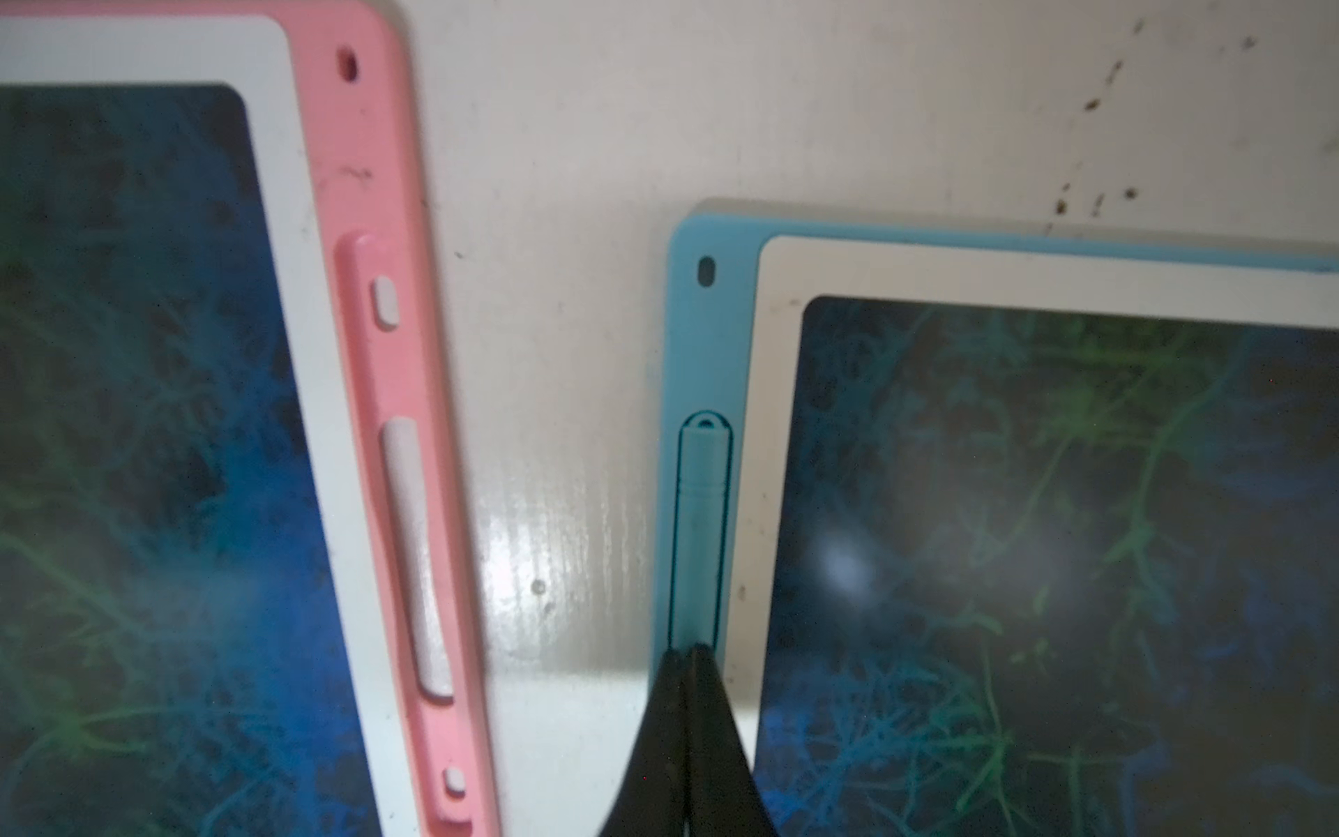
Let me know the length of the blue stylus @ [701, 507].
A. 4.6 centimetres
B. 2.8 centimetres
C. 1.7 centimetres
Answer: A
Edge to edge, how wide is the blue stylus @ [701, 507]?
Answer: 1.0 centimetres
